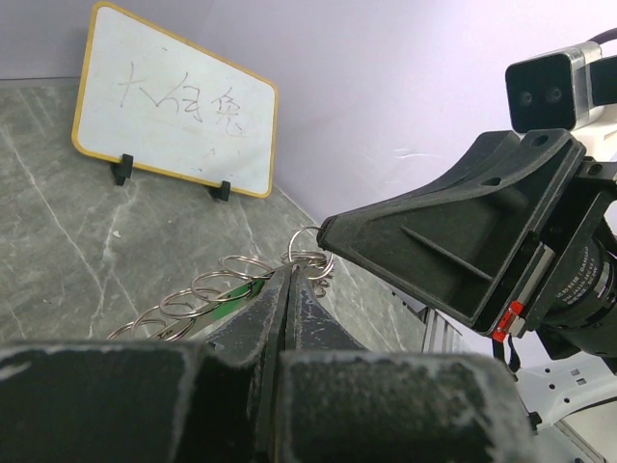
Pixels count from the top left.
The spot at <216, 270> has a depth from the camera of 0.50 m.
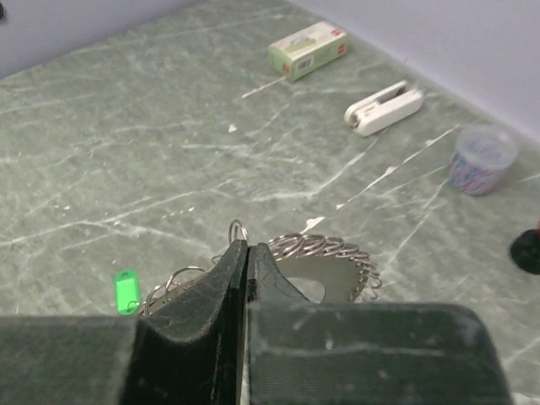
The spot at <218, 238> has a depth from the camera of 0.42 m.
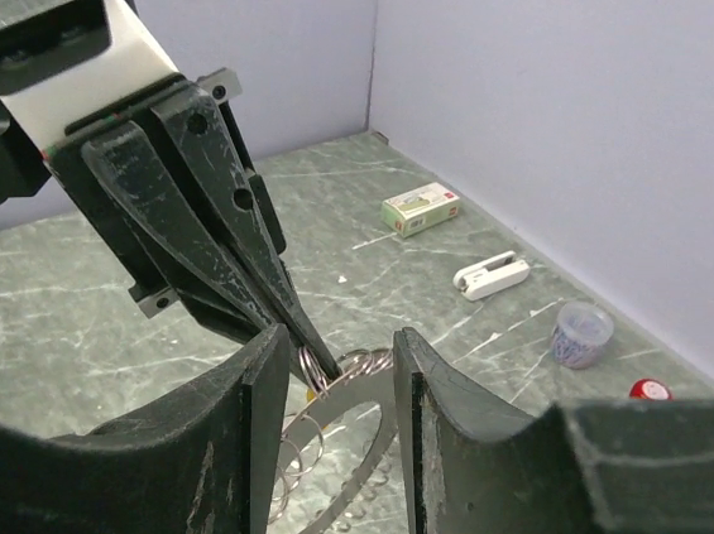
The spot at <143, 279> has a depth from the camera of 0.23 m.
